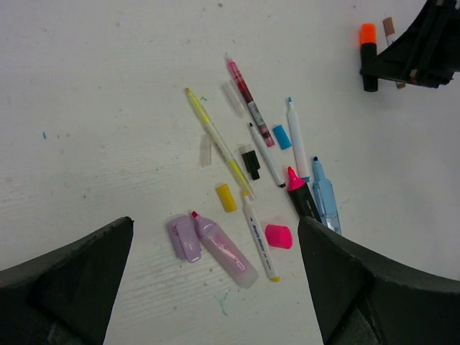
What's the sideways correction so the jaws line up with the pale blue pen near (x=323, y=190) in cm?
right by 12.4
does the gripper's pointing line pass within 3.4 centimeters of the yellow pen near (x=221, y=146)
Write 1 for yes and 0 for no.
0
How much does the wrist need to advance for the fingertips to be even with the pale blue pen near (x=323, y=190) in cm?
14.3
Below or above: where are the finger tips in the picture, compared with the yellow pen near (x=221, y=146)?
below
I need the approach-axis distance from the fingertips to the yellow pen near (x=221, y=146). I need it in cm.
14.9
